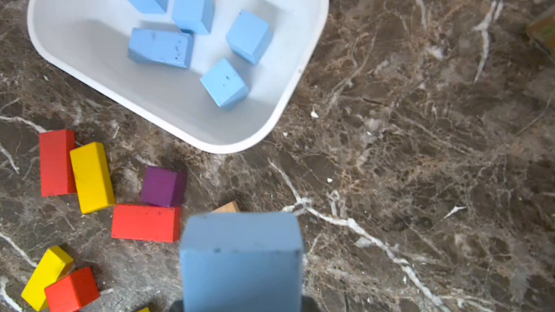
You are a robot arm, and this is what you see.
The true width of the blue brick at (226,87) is 3.0 cm.
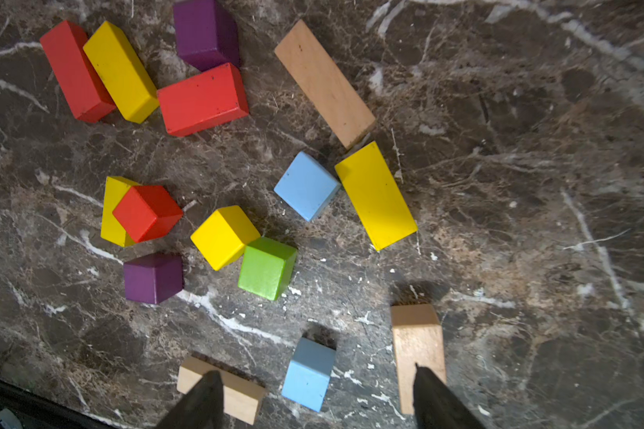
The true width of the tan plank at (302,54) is 2.4 cm.
